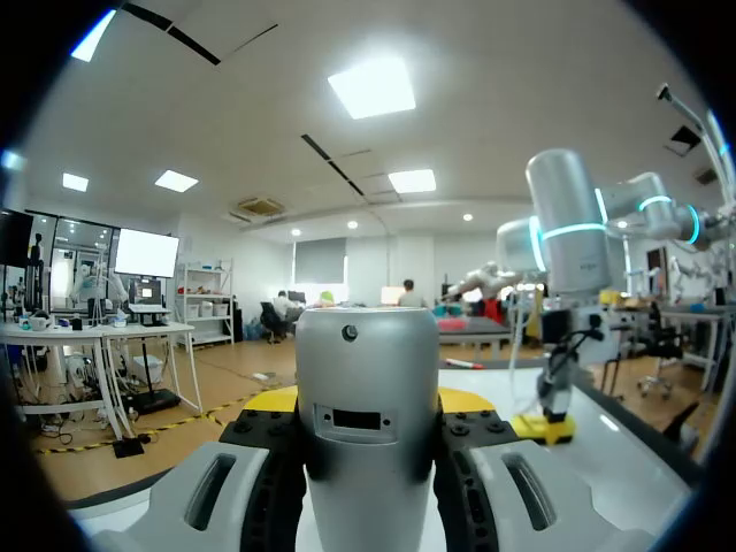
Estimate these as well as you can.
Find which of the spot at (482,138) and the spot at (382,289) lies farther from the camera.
The spot at (382,289).

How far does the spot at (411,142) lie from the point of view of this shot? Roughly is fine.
~2.3 m.

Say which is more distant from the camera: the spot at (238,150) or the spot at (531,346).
The spot at (531,346).

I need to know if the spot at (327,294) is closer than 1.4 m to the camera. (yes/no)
No.

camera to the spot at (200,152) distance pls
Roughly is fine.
~2.0 m.

